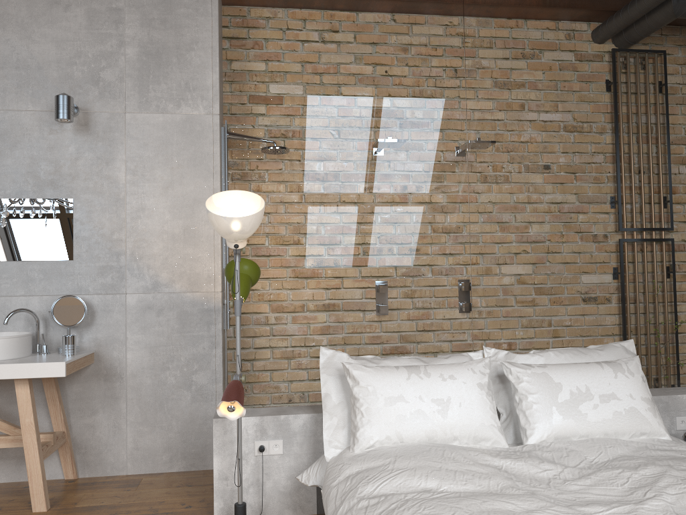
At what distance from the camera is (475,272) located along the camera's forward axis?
334 centimetres

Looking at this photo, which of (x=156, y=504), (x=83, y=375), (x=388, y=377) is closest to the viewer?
(x=388, y=377)

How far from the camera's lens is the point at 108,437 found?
3.62 meters

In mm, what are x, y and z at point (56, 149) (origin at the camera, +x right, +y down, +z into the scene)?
(-1758, -660, 3647)

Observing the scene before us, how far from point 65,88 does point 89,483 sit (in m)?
2.39

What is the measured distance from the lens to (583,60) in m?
3.49

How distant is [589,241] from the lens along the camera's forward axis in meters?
3.44

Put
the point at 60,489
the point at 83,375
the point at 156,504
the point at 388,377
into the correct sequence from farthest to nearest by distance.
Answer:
the point at 83,375 > the point at 60,489 > the point at 156,504 > the point at 388,377

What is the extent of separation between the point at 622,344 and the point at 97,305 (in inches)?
120

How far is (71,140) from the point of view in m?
3.66

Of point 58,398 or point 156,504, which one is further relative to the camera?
point 58,398

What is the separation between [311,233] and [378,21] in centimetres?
124

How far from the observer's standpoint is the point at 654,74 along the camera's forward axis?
3.55m

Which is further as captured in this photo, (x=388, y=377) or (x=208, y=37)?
(x=208, y=37)

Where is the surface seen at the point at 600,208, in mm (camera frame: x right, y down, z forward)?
(1500, -283, 3459)

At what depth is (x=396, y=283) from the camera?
3.27 metres

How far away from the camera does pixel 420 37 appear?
3349mm

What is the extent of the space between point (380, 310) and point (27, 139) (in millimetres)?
2390

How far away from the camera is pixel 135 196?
3.70m

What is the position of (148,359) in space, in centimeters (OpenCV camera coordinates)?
(-120, 63, 367)

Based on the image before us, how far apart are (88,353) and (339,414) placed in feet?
5.41

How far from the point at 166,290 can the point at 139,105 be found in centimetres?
117

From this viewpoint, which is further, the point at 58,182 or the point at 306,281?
the point at 58,182
